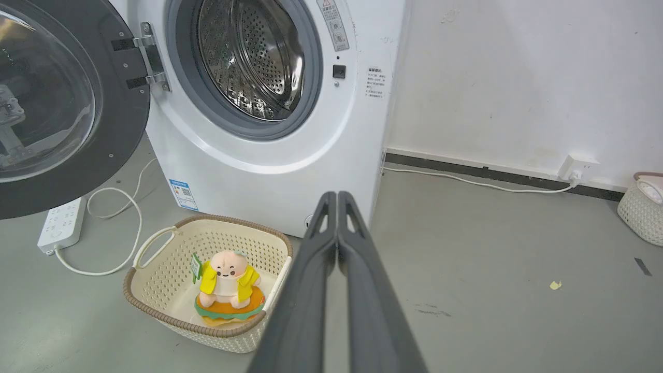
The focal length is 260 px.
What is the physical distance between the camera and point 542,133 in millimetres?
885

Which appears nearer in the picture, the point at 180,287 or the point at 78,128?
the point at 78,128

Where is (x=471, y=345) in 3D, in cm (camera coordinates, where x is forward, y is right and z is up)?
(53.8, 30.5, -35.3)

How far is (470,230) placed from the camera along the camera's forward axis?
0.81 meters

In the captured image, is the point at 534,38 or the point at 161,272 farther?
the point at 534,38

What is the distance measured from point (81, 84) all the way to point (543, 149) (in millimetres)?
1305

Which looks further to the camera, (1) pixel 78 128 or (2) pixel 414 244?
(2) pixel 414 244

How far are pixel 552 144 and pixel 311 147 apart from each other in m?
0.91

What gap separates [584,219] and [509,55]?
625mm

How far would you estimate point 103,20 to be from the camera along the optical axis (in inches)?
17.37

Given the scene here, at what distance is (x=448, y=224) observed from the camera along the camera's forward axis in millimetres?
834

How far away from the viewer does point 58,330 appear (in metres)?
0.53

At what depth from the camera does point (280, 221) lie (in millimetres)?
706

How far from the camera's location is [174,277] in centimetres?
58.5

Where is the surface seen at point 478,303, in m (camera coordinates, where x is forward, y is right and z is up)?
(0.616, 0.363, -0.298)

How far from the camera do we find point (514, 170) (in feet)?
3.22

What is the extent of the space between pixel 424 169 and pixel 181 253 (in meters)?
0.93

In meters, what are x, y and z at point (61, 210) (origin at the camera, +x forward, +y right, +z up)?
(0.794, -0.885, -0.092)

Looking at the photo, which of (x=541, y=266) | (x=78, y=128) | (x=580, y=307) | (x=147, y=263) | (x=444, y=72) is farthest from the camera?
(x=444, y=72)

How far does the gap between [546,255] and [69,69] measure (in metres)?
1.19

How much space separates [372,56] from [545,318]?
0.71m

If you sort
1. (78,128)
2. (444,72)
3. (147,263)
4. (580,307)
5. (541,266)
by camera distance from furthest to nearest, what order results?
(444,72) > (541,266) > (580,307) > (147,263) > (78,128)

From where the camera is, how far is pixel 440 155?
1.04 meters
